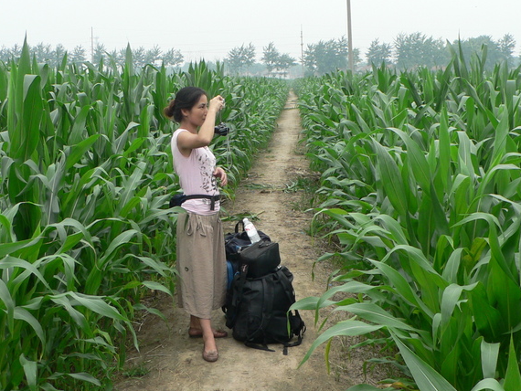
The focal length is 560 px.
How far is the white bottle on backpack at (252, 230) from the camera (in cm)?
354.7
